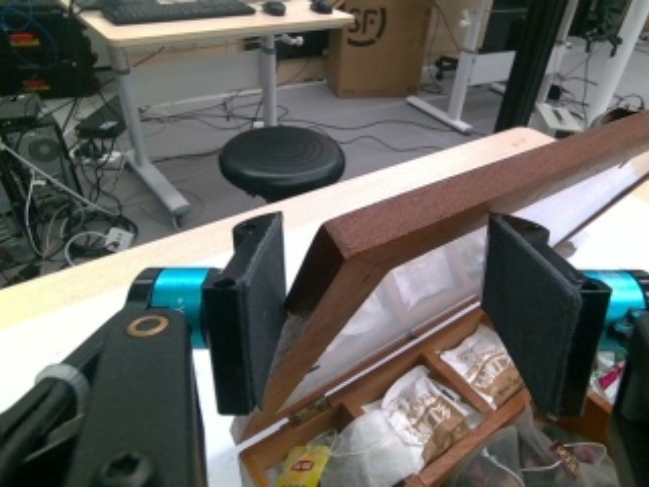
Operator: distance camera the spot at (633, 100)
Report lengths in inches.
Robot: About 106.5 in from the camera.
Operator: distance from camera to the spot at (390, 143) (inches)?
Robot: Its depth is about 87.5 in.
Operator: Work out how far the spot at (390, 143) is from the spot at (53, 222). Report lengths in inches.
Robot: Around 58.9 in.
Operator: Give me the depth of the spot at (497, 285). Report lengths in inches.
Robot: About 3.8 in.
